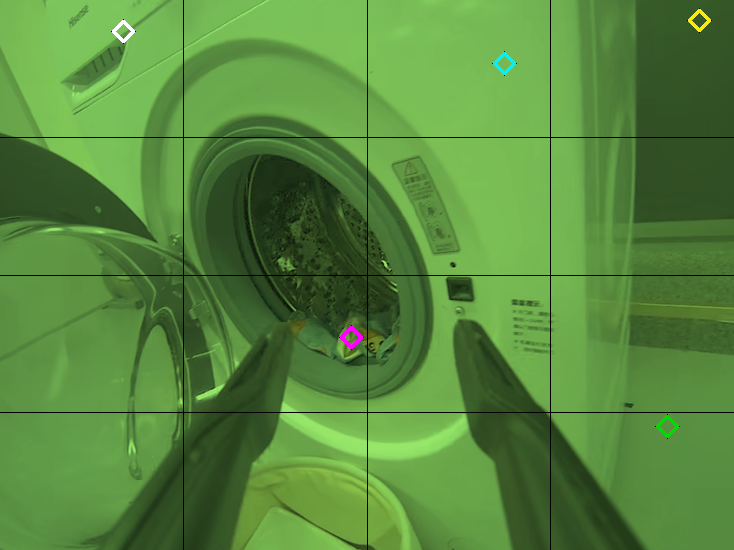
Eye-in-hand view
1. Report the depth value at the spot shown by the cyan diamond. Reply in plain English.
The estimated depth of the spot shown by the cyan diamond from the camera is 0.241 m.
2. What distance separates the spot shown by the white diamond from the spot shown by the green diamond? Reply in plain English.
The spot shown by the white diamond and the spot shown by the green diamond sit about 0.981 m from each other.
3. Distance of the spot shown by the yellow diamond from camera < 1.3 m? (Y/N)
Y
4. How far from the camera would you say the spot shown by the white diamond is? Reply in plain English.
From the lens, the spot shown by the white diamond is about 0.415 m away.
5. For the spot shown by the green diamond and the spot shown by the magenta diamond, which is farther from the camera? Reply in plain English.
When the spot shown by the green diamond and the spot shown by the magenta diamond are compared by camera distance, the farther is the spot shown by the green diamond.
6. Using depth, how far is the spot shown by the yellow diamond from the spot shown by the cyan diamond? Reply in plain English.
The spot shown by the cyan diamond lies at a distance from the spot shown by the yellow diamond of about 1.027 m.
